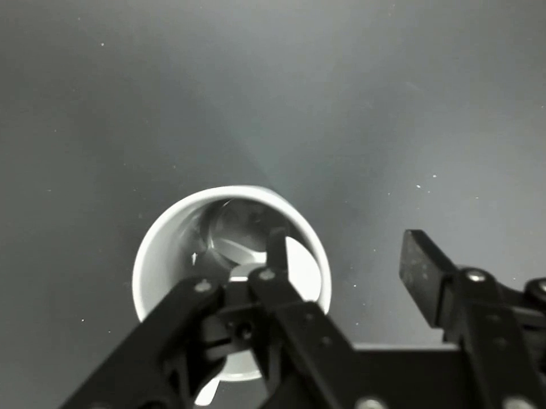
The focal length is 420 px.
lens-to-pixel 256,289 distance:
118mm.
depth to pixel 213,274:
303mm.
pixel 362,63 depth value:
288mm.
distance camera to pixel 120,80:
293mm.
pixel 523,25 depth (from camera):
283mm.
